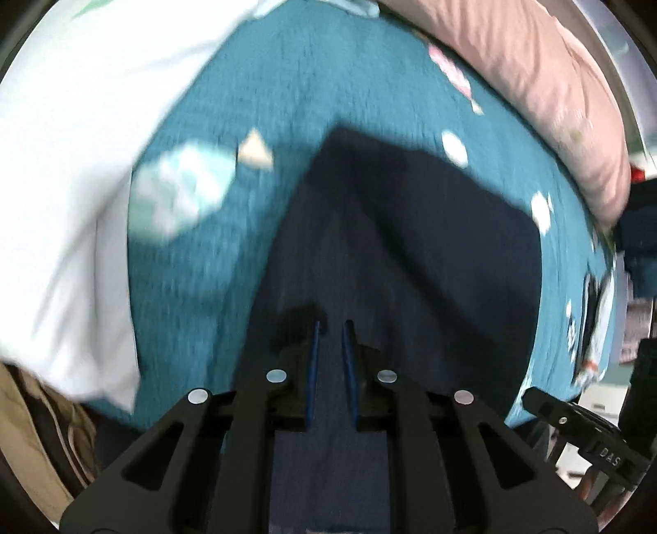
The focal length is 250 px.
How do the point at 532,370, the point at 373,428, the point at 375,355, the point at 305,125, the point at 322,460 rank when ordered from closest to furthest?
1. the point at 373,428
2. the point at 375,355
3. the point at 322,460
4. the point at 305,125
5. the point at 532,370

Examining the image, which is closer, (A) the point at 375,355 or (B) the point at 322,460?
(A) the point at 375,355

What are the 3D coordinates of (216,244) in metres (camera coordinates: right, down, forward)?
(-0.075, -0.014, 0.151)

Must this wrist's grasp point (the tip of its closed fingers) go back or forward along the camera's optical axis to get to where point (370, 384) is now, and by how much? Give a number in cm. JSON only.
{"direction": "back", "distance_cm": 5.4}

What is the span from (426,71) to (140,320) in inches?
15.64

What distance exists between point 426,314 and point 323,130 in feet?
0.54

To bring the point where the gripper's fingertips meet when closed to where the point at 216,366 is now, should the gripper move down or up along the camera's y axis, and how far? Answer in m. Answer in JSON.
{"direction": "down", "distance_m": 0.030}

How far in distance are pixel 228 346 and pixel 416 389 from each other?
0.398ft

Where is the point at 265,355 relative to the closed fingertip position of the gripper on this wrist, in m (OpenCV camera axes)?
(-0.041, 0.020, 0.013)

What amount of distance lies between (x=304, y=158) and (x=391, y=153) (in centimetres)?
7.1

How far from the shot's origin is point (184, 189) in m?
0.15

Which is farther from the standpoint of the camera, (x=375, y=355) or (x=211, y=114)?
(x=211, y=114)

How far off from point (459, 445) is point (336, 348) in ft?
0.36

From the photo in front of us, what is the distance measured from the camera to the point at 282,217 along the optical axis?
0.537ft

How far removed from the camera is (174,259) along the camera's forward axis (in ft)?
0.46

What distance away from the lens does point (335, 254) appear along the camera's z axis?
0.16 m

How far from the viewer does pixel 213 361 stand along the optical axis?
14.2 centimetres

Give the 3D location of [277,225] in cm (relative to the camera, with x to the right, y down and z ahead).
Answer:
(-3.6, -2.7, 16.3)

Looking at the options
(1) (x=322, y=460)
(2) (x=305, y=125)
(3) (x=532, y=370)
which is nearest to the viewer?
(1) (x=322, y=460)

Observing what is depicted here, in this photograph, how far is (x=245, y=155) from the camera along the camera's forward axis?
0.16 meters

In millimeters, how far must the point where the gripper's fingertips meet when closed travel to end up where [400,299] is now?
64

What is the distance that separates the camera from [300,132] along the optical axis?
176 mm

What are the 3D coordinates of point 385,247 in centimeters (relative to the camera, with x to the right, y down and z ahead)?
(3.7, -1.3, 17.3)

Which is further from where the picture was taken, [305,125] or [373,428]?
[305,125]

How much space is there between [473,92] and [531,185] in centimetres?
17.0

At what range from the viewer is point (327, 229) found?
0.544ft

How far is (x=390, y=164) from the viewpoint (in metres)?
0.18
